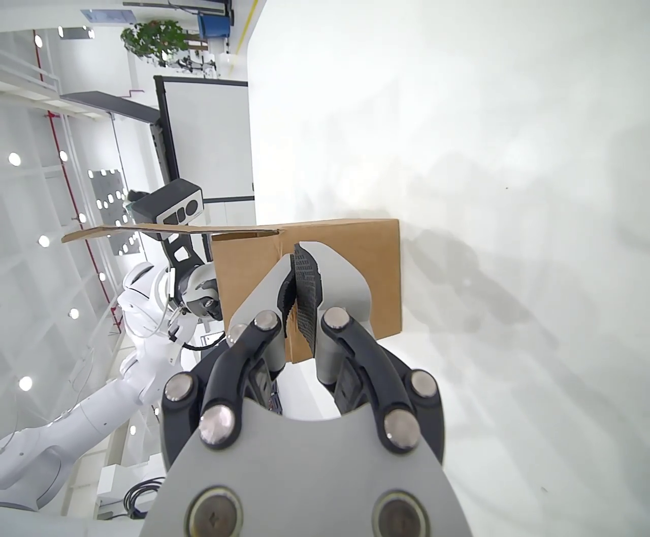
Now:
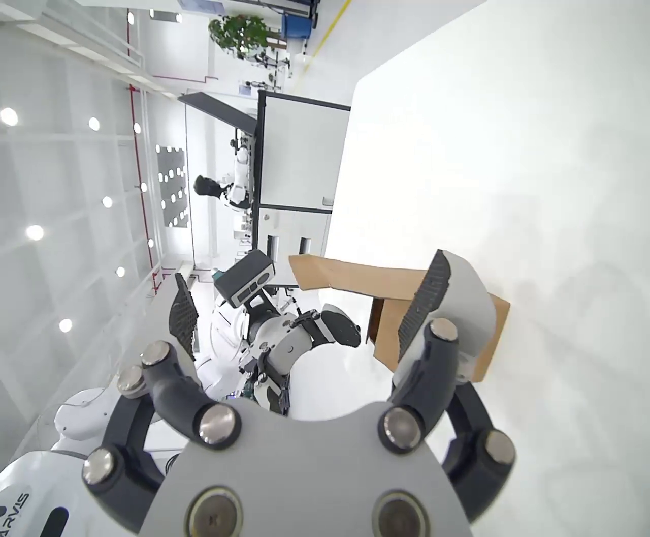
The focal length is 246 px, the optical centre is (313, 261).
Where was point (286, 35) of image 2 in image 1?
[205, 35]
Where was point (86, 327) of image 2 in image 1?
[49, 380]
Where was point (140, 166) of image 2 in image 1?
[74, 195]
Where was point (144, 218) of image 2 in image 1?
[89, 251]
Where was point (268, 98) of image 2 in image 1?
[167, 84]
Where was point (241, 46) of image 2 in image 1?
[162, 52]
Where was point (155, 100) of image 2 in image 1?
[79, 124]
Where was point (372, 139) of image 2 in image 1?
[264, 96]
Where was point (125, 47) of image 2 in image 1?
[37, 72]
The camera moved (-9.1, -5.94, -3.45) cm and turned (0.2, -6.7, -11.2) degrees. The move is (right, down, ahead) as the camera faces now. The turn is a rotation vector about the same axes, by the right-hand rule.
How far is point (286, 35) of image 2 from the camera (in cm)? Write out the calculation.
In image 1: (205, 35)
Lens distortion: too large to triangulate
Estimated depth ≈ 400.9 cm
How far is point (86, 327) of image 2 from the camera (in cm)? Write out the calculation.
In image 1: (49, 380)
Lens distortion: too large to triangulate
Estimated depth ≈ 467.5 cm
